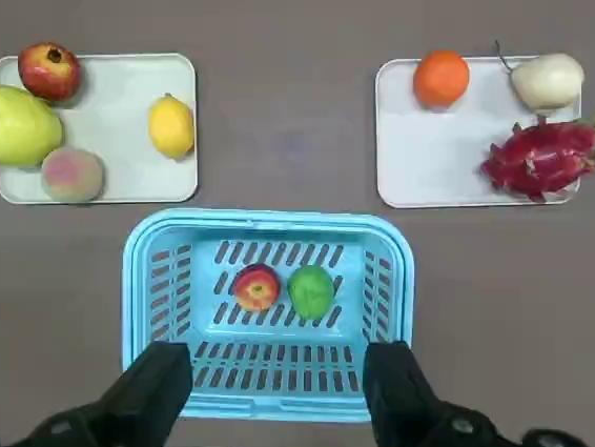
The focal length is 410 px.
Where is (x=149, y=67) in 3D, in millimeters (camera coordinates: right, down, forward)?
(-222, -234, 612)

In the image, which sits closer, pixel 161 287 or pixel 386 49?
pixel 161 287

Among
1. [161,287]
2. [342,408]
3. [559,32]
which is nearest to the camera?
[342,408]

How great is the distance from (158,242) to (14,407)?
0.424 metres

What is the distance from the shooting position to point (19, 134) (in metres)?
0.550

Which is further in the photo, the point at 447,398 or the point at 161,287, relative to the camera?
the point at 447,398

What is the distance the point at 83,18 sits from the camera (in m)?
0.611

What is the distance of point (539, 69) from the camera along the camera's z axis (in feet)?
1.788

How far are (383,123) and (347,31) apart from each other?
148 millimetres

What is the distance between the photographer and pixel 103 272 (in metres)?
0.632

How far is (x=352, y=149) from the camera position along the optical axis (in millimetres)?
612

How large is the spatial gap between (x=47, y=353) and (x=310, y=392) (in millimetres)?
437

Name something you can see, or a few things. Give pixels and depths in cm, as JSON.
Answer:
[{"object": "dark-red fruit", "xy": [49, 69], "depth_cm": 55.2}, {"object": "pale green-pink fruit", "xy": [70, 173], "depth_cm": 56.6}, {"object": "basket", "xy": [145, 282], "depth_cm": 46.5}, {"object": "orange", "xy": [439, 76], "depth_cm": 53.4}, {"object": "green apple", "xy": [310, 289], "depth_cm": 55.2}, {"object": "pale round fruit", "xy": [548, 79], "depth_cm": 53.8}]

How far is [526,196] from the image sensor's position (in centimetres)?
60.4

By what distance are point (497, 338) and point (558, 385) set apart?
0.125 m

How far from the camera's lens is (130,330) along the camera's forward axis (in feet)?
1.486

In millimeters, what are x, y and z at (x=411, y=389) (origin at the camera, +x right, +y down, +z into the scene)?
(30, 44, 106)

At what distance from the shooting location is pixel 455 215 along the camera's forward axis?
61.3cm
